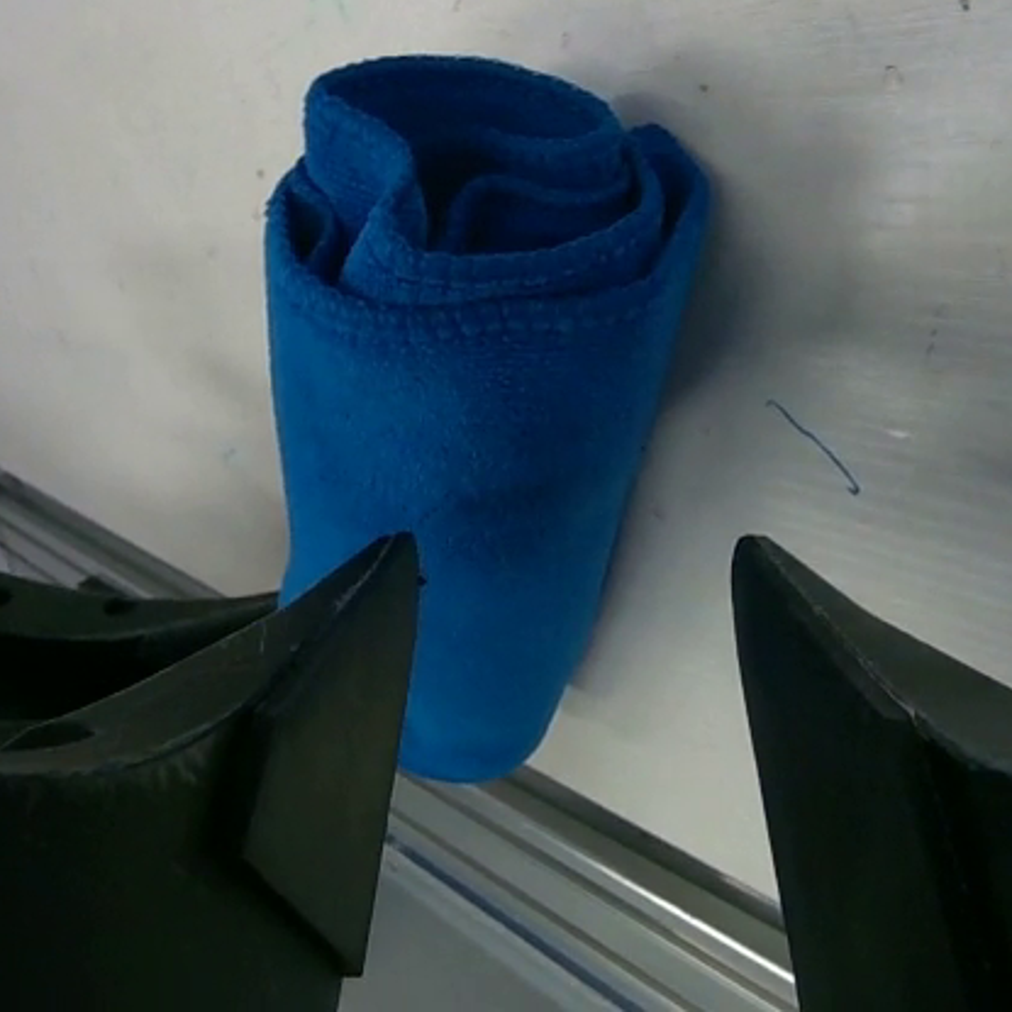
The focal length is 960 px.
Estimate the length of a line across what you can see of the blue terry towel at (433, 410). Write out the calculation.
Actual size ≈ 6.6 cm
Edges: (270, 367), (635, 465)
Size in the image = sqrt((635 - 270)^2 + (465 - 367)^2) = 378 px
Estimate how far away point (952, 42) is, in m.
0.134
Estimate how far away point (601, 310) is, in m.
0.144
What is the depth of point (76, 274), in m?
0.400
